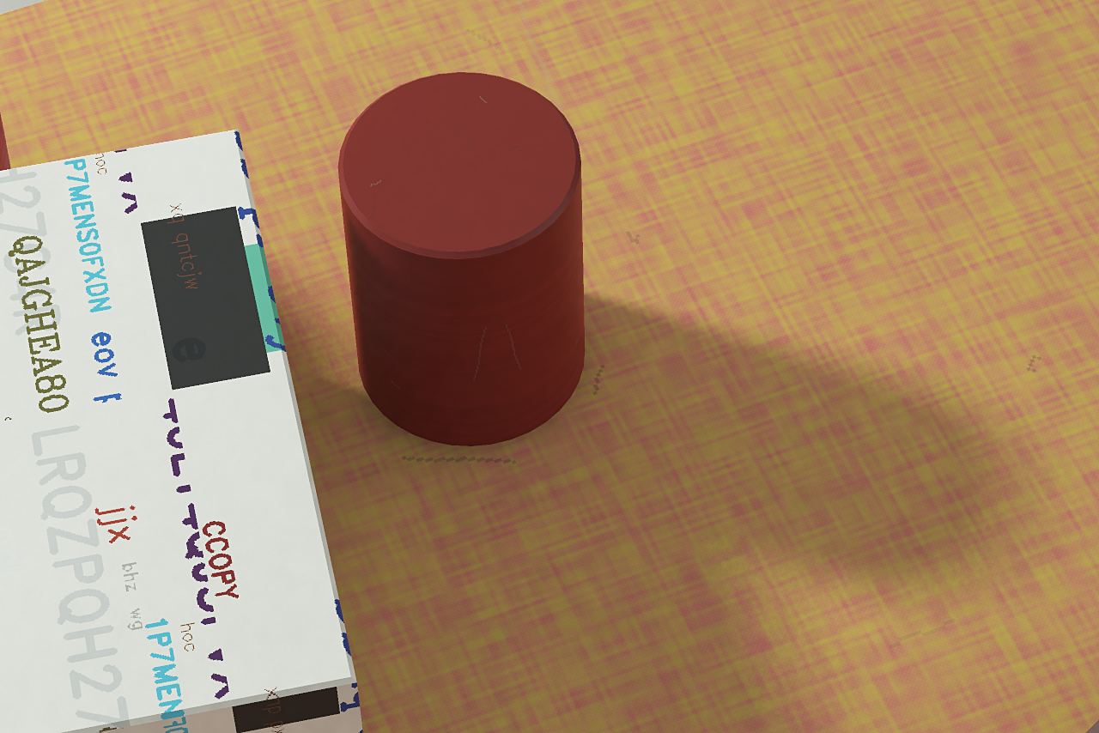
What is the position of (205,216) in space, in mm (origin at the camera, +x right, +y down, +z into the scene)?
(-62, -27, 656)

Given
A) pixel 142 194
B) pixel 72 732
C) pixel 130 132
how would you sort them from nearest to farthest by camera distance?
pixel 72 732
pixel 142 194
pixel 130 132

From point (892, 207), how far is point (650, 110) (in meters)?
0.056

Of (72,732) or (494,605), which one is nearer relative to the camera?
(72,732)

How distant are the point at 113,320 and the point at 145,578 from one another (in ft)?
0.181

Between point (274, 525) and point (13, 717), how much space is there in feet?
0.182

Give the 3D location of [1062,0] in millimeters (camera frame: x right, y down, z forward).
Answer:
(110, -79, 779)

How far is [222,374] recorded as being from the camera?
0.634 meters

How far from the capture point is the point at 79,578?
610mm

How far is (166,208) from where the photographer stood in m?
0.657

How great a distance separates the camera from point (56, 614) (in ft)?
1.986

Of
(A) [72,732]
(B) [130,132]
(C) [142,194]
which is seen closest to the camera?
(A) [72,732]

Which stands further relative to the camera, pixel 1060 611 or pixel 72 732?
pixel 1060 611

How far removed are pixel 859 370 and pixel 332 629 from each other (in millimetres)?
160

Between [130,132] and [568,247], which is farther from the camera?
[130,132]

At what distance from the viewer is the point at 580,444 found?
0.712 meters

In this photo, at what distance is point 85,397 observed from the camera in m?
0.632

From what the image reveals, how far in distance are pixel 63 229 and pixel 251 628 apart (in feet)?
0.308

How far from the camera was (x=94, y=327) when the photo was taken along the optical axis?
64.1 centimetres

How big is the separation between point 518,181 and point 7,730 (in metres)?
0.149

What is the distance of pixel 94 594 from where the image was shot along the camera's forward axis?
0.608 metres

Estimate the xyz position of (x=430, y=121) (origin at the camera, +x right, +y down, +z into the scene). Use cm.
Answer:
(-2.2, -4.6, 68.2)

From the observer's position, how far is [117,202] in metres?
0.658
